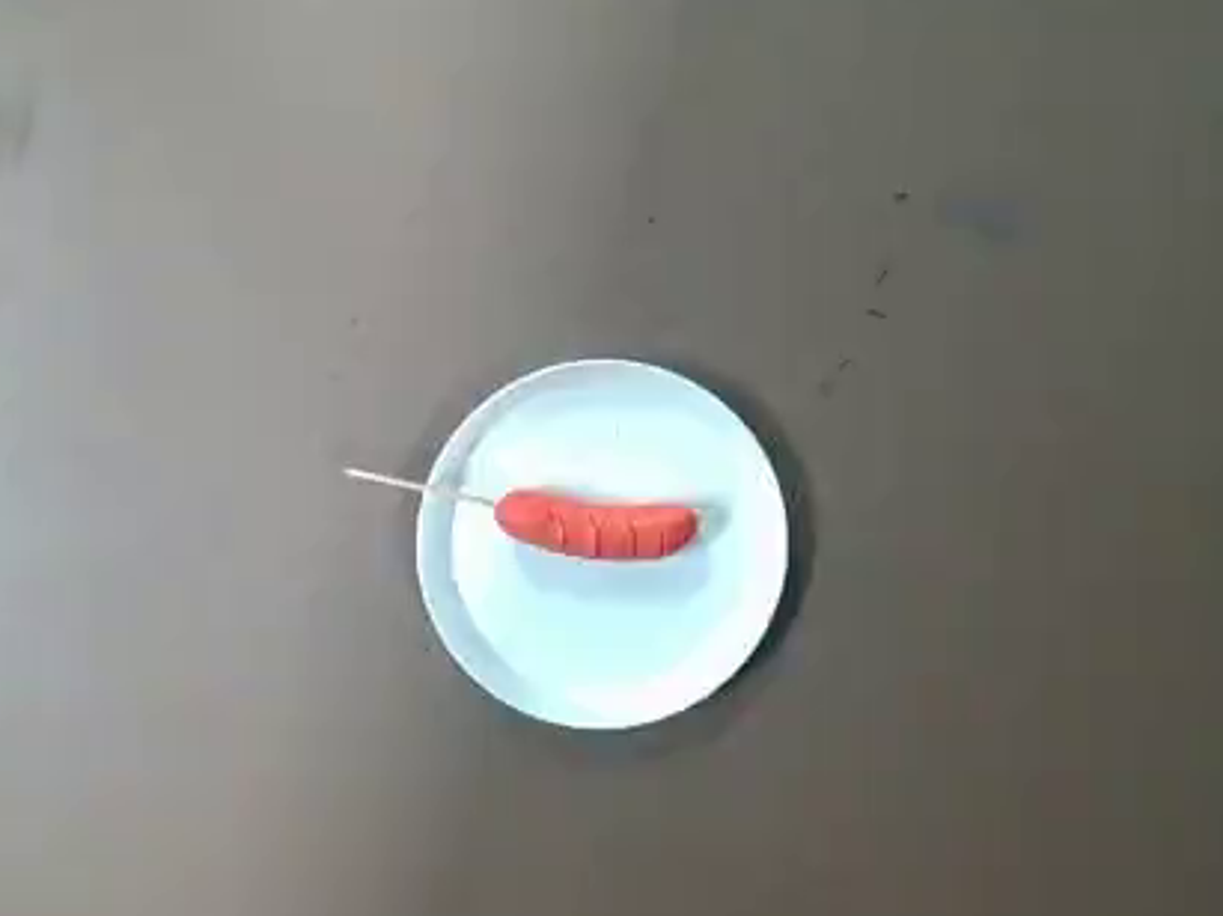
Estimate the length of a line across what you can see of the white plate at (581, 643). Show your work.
Actual size ≈ 18.3 cm
Opposite edges: (602, 361), (602, 727)
Size in pixels = 727 − 361 = 366 px
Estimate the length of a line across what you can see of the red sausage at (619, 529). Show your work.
Actual size ≈ 9.7 cm
Opposite edges: (497, 518), (695, 536)
Size in pixels = √((695 − 497)² + (536 − 518)²) = 199 px
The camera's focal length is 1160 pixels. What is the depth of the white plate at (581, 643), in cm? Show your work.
Depth = focal length × actual size ÷ size in pixels = 1160 × 18.3 ÷ 366 = 58.0 cm
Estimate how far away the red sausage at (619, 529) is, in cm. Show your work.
Depth = focal length × actual size ÷ size in pixels = 1160 × 9.7 ÷ 199 = 56.5 cm
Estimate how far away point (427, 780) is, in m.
0.615
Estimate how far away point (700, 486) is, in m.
0.577
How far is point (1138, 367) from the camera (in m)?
0.564
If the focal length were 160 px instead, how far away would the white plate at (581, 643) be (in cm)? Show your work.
Depth = focal length × actual size ÷ size in pixels = 160 × 18.3 ÷ 366 = 8.0 cm
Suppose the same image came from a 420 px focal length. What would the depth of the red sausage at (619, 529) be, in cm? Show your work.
Depth = focal length × actual size ÷ size in pixels = 420 × 9.7 ÷ 199 = 20.5 cm
